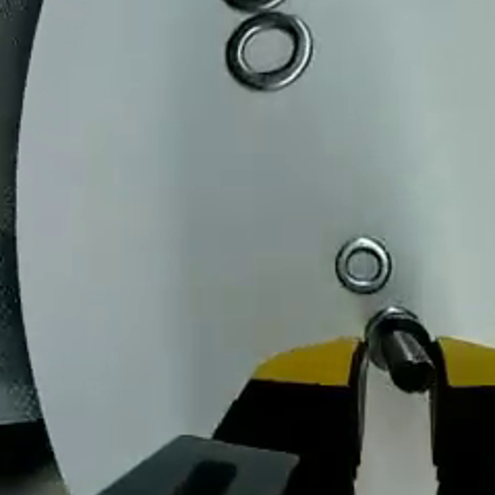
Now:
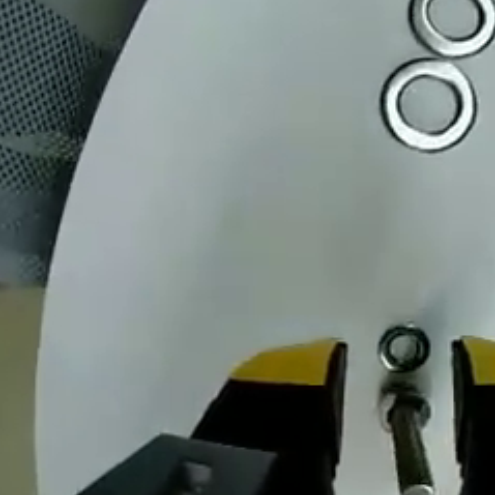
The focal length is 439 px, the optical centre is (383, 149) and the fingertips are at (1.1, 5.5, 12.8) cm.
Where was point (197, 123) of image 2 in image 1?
[99, 169]
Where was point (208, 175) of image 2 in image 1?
[123, 206]
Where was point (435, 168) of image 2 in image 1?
[300, 93]
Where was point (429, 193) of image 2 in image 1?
[306, 115]
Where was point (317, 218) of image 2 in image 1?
[225, 187]
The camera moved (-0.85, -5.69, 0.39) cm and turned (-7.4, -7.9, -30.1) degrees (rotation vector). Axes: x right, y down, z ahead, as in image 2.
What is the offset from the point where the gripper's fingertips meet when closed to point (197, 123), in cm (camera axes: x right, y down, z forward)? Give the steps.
Match in image 1: (99, 169)
Lens distortion: too large to triangulate
Depth by eye ≈ 16.0 cm
Right of the camera ≈ -7.2 cm
Down from the camera ≈ -1.0 cm
Offset = (right, down, depth) - fingertips = (-7.2, -1.0, 16.0) - (1.1, 5.5, 12.8) = (-8.3, -6.5, 3.2) cm
Between the fingers? no
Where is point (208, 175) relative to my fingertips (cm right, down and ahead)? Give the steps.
Match in image 1: (123, 206)
Lens distortion: too large to triangulate
Depth by eye ≈ 15.8 cm
Right of the camera ≈ -6.7 cm
Down from the camera ≈ 1.0 cm
Offset = (right, down, depth) - fingertips = (-6.7, 1.0, 15.8) - (1.1, 5.5, 12.8) = (-7.8, -4.5, 3.0) cm
Between the fingers? no
